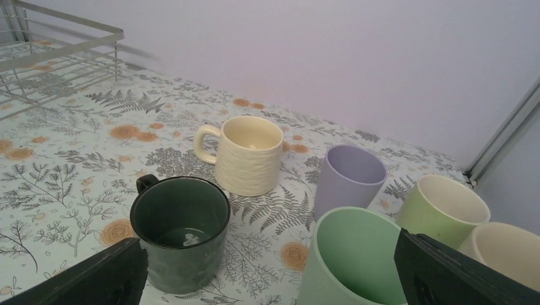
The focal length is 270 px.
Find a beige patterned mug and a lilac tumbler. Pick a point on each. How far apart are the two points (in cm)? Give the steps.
Beige patterned mug: pixel (246, 161), depth: about 36.6 cm
Lilac tumbler: pixel (356, 163), depth: about 37.1 cm
Gap across the image: about 14.9 cm
Depth gap = 37.1 - 36.6 = 0.5 cm
Distance = sqrt(gap across the image^2 + depth gap^2) = sqrt(14.9^2 + 0.5^2) = 14.9 cm
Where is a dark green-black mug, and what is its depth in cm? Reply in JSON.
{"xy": [181, 208], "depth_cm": 30.8}
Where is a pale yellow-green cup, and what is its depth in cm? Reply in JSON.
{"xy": [458, 210], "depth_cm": 35.1}
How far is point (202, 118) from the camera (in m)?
0.56
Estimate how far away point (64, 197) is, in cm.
34.9
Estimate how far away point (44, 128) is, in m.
0.45
